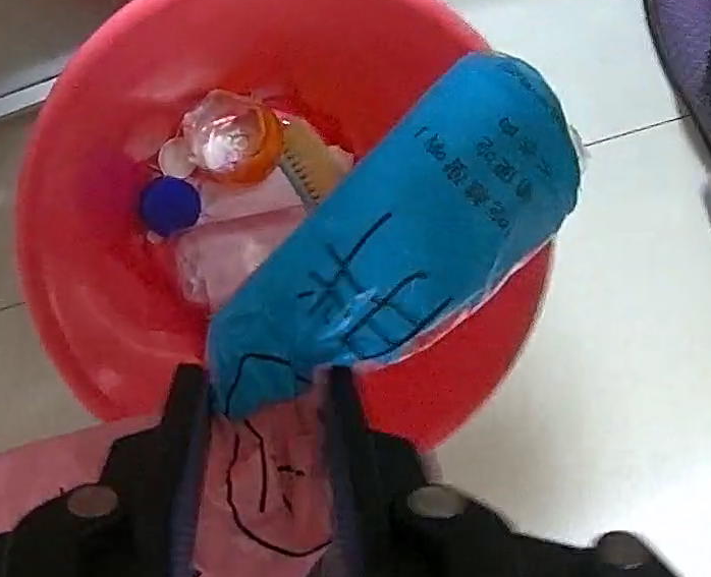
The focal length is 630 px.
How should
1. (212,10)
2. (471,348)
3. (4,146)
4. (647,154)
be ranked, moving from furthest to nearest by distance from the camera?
(647,154) → (4,146) → (471,348) → (212,10)

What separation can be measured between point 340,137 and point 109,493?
374 mm

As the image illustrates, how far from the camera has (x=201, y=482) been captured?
0.310 ft

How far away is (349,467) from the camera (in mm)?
90

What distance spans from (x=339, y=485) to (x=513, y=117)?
3.18 inches

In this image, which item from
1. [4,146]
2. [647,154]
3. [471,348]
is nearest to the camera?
[471,348]

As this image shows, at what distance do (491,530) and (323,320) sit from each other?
0.172ft

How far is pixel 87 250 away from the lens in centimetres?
27.4

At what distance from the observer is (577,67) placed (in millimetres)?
511

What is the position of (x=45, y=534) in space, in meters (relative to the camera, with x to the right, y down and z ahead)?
(-0.038, 0.033, 0.068)

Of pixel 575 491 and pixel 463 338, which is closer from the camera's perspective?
pixel 463 338

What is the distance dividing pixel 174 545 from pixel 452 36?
214 millimetres

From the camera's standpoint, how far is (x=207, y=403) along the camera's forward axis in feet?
0.36

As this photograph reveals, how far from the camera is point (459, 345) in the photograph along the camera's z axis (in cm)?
28.5

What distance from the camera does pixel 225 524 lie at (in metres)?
0.11

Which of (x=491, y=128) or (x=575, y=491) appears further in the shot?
(x=575, y=491)

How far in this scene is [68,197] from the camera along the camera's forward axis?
24.2cm

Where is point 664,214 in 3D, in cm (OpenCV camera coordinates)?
(30.3, -6.4, 55.1)

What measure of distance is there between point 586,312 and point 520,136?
0.45 metres

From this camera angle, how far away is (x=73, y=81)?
0.651 ft

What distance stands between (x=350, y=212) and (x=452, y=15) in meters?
0.15

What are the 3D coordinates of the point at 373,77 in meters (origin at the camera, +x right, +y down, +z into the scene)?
(0.011, -0.111, 0.317)

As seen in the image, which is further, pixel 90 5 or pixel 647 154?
pixel 647 154
